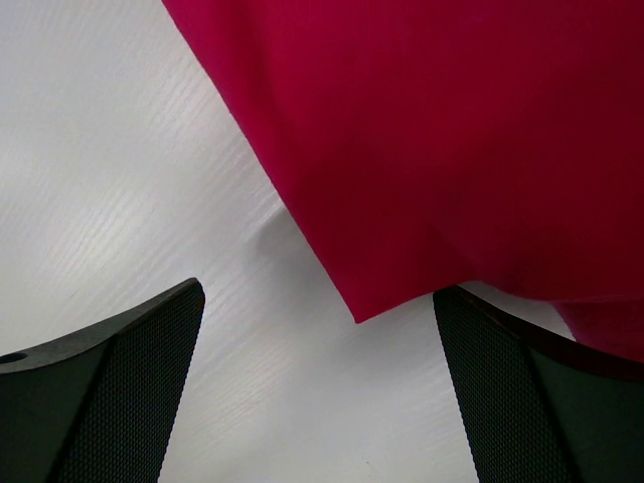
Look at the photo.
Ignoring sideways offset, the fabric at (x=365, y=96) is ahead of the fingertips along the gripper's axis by 0.037 metres.
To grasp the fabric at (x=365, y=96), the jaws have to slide right.
